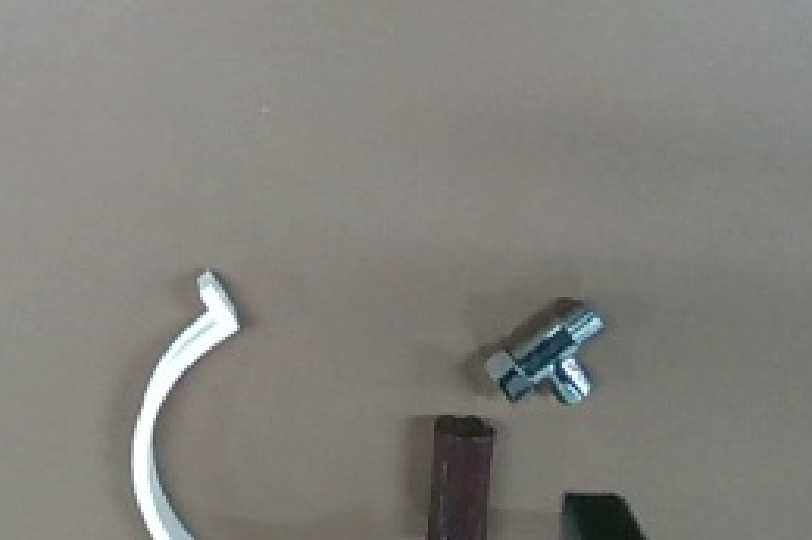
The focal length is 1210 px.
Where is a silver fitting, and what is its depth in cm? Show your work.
Location: (535, 357)
Edge pixels: (515, 401), (599, 317)
Span in pixels = √((599 - 515)² + (401 - 317)²) = 119 px
True span ≈ 5.7 cm
Distance from the camera = focal length × true span / span in pixels = 1210 × 5.7 / 119 = 58.0 cm
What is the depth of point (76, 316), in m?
0.591
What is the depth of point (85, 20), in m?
0.576
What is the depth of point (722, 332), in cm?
59.6
